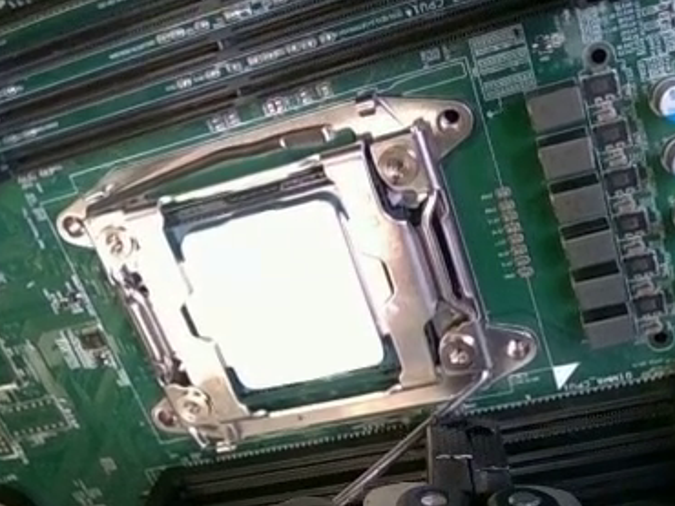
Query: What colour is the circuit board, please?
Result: Green
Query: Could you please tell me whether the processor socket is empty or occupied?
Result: Occupied
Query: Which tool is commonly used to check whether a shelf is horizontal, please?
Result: A spirit level
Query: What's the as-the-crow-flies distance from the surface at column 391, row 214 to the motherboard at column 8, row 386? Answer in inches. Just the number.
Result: 4.8
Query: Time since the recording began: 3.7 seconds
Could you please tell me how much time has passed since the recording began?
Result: 3.7 seconds have passed since the recording began.
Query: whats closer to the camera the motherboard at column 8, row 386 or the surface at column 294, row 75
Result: surface at column 294, row 75
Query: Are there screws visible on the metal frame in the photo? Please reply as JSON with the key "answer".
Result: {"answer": "yes"}
